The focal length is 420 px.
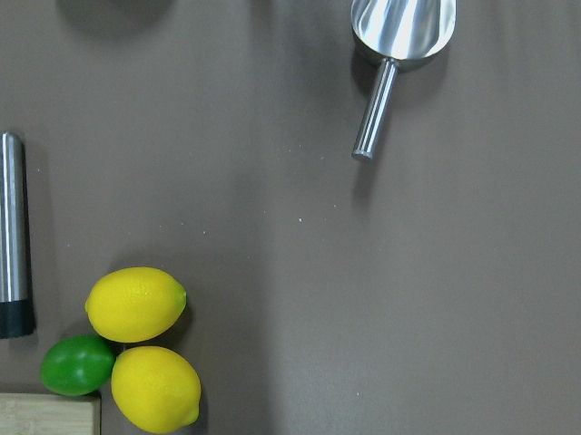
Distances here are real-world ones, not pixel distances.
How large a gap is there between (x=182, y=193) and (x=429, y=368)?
0.296m

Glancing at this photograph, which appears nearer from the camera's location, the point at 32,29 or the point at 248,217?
the point at 248,217

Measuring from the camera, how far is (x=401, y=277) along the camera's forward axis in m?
0.406

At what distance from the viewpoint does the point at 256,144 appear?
42.5 centimetres

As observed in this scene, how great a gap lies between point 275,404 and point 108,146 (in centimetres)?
31.0

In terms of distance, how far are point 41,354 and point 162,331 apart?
14.7 cm

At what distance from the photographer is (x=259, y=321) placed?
16.23 inches

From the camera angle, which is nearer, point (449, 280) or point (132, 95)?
point (449, 280)

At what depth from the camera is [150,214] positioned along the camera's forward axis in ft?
1.401

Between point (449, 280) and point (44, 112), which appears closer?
point (449, 280)

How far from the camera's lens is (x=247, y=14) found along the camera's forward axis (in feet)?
1.430

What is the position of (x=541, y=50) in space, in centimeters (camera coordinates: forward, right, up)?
(41.2, 24.6, 16.4)

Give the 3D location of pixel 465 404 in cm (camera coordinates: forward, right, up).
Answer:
(39.3, 16.3, -17.7)

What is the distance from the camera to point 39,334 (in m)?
0.425

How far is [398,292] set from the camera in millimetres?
405

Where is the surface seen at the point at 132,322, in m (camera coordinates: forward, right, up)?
(0.363, -0.137, -0.092)

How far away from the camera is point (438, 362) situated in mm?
398

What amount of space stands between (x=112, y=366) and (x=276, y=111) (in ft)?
0.953

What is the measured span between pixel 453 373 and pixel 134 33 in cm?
47.0

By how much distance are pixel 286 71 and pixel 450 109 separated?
168 mm

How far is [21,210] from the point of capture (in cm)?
42.5
